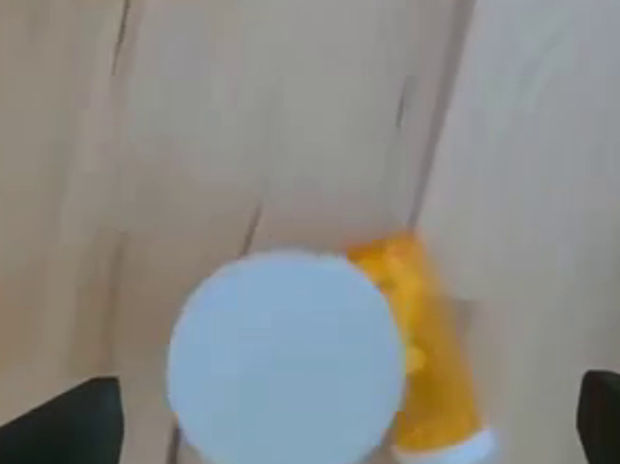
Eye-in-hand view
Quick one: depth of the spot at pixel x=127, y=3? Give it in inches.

Approximately 7.3 inches

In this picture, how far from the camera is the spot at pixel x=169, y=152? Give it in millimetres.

Approximately 187 millimetres

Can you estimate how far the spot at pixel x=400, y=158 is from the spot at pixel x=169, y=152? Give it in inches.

Approximately 2.5 inches

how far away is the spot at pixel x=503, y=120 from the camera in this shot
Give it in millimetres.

Approximately 201 millimetres

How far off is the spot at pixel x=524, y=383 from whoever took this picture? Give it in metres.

Approximately 0.201 metres

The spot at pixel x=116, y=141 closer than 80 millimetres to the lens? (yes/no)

No

